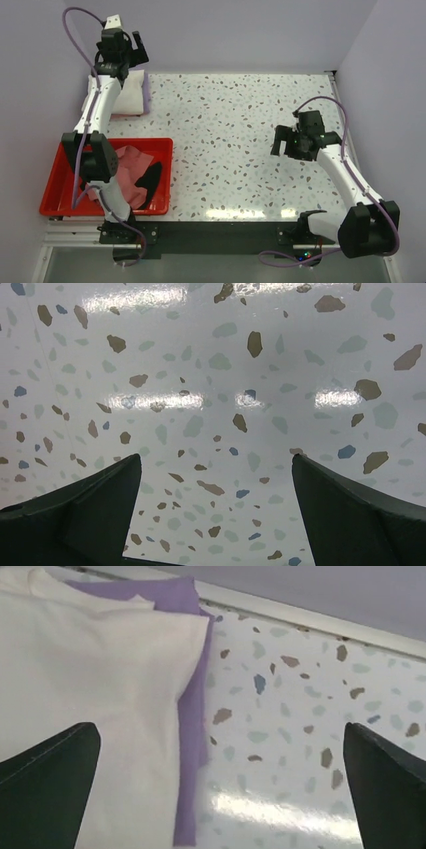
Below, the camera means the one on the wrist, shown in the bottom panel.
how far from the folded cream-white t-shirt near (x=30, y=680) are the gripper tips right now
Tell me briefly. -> My estimate: 27.7 cm.
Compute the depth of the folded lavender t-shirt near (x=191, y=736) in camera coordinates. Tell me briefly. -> 36.6 cm.
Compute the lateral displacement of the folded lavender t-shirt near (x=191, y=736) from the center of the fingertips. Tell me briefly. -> 3.5 cm left to line up with the folded lavender t-shirt near (x=191, y=736).
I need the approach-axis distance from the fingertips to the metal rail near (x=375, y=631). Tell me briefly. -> 27.6 cm ahead.
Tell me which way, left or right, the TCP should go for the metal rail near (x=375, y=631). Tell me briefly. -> Right, no doubt.
